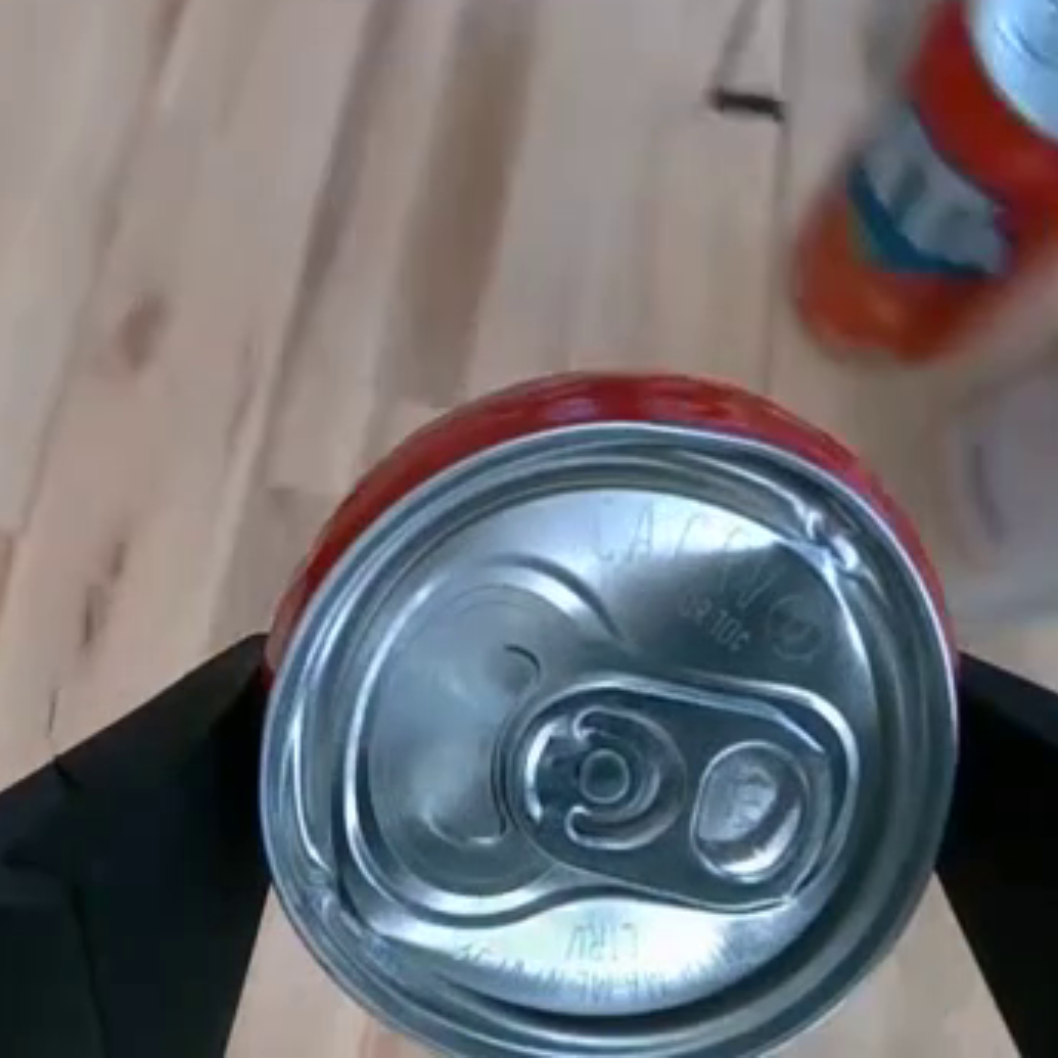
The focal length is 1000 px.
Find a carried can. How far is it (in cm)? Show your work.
Pixel: (614, 731)
Edge pixels: (271, 714), (955, 714)
Span in the image = 955 - 271 = 684 px
Physical span ≈ 5.8 cm
Distance from the camera = focal length * physical span / span in the image = 1000 * 5.8 / 684 = 8.5 cm
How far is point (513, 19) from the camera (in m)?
0.500
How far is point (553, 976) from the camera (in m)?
0.083
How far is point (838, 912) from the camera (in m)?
0.084
